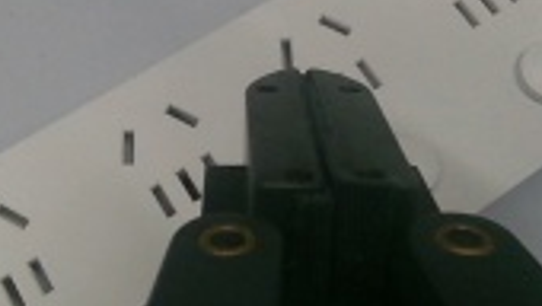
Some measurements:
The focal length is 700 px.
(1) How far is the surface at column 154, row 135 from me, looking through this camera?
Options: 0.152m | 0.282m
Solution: 0.152m
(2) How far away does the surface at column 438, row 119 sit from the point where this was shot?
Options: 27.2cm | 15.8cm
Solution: 15.8cm
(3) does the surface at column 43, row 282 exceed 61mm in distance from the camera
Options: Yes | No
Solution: Yes
